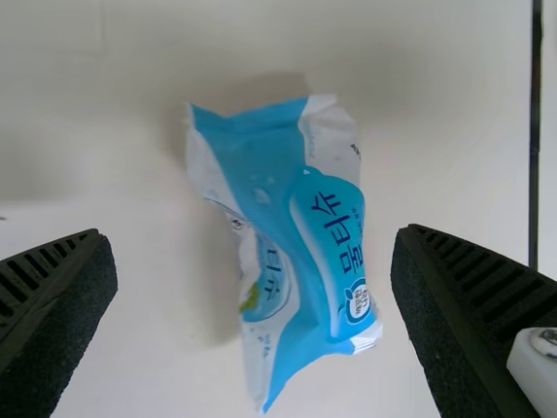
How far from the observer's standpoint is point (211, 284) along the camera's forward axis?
0.196m

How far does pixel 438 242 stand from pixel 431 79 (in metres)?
0.199

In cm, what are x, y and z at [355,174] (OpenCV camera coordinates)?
(3.3, -1.5, 16.5)

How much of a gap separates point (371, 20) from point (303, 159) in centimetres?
13.3

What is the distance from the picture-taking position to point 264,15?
20.0cm

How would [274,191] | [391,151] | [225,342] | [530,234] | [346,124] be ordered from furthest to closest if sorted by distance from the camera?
[530,234] > [391,151] > [225,342] > [346,124] > [274,191]

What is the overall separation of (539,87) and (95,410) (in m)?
0.404

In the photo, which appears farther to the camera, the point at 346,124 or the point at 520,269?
the point at 346,124

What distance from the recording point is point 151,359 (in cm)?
18.4

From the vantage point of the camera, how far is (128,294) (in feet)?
0.581

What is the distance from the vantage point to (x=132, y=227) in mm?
176

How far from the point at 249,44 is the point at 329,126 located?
0.068 metres

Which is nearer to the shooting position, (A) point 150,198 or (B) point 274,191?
(B) point 274,191

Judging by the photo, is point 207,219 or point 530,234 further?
point 530,234

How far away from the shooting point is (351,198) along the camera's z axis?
0.511 feet

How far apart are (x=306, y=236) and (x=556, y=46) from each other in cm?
34.6

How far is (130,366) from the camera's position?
0.180 metres

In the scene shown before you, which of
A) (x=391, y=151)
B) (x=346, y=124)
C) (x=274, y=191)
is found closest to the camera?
(x=274, y=191)

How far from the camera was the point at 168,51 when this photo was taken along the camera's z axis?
0.584 feet

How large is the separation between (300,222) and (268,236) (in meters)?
0.014

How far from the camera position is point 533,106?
32.6 centimetres

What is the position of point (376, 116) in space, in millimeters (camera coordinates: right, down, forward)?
(63, -60, 242)

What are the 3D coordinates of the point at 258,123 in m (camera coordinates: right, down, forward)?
(-0.009, -0.037, 0.166)
